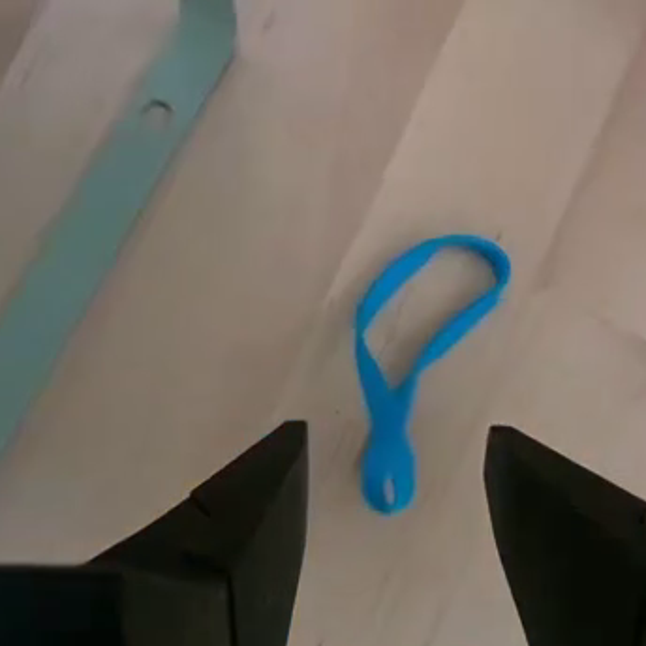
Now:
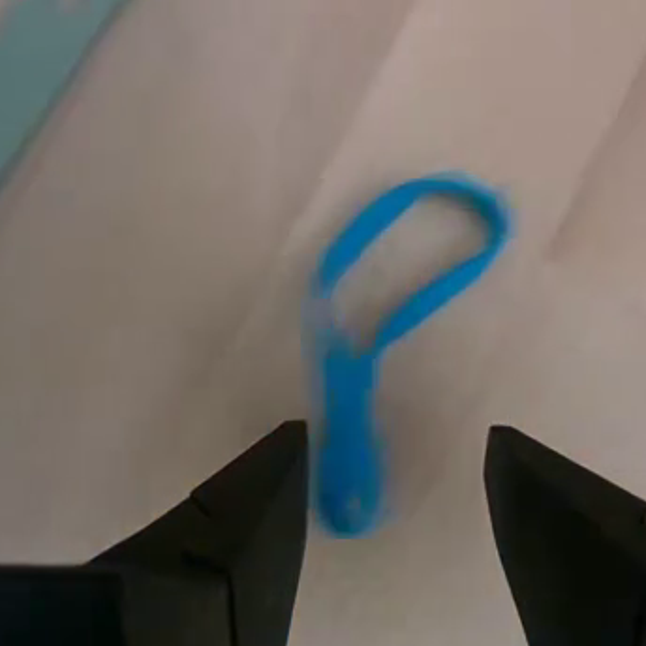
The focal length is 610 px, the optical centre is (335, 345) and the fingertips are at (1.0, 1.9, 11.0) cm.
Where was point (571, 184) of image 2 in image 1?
[553, 232]
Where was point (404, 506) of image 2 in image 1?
[431, 491]
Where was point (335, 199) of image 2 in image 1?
[368, 255]
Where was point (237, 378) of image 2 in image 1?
[297, 399]
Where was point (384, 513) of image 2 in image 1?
[415, 496]
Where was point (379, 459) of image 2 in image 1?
[410, 452]
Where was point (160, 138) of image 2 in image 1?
[231, 216]
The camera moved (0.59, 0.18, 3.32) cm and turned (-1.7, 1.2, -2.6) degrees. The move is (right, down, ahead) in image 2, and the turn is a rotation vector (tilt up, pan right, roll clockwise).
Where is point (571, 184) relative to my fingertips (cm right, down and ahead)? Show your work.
Match in image 1: (553, 232)
Lens distortion: small
Without the rotation = (553, 232) rotated by (1.7, -1.2, 2.6) degrees = (545, 224)
Disparity in y = 224 - 184 = 40 px
Pixels from centre = 224 - 345 = -121 px
Depth = (focal length * move down - pixels from centre * move ahead) / disparity = (610 * 0.18 - (-121) * 3.32) / 40 = (109.8 - (-401.72)) / 40 = 511.52 / 40 = 12.8 cm
Right of the camera = (x - centre x) * depth / focal length = (571 - 335) * 12.8 / 610 = 5.0 cm
Down from the camera = (y - centre y) * depth / focal length = (184 - 345) * 12.8 / 610 = -3.4 cm
From the fingertips = (right, down, depth) - fingertips = (5.0, -3.4, 12.8) - (1.0, 1.9, 11.0) = (4.0, -5.3, 1.8) cm
Between the fingers? no
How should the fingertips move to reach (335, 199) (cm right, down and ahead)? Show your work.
Match in image 1: (368, 255)
Lens distortion: small
Without the rotation = (368, 255) rotated by (1.7, -1.2, 2.6) degrees = (360, 238)
Disparity in y = 238 - 199 = 39 px
Pixels from centre = 238 - 345 = -107 px
Depth = (focal length * move down - pixels from centre * move ahead) / disparity = (610 * 0.18 - (-107) * 3.32) / 39 = (109.8 - (-355.24)) / 39 = 465.04 / 39 = 11.9 cm
Right of the camera = (x - centre x) * depth / focal length = (335 - 335) * 11.9 / 610 = 0.0 cm
Down from the camera = (y - centre y) * depth / focal length = (199 - 345) * 11.9 / 610 = -2.8 cm
From the fingertips = (right, down, depth) - fingertips = (0.0, -2.8, 11.9) - (1.0, 1.9, 11.0) = (-1.0, -4.7, 0.9) cm
Between the fingers? no
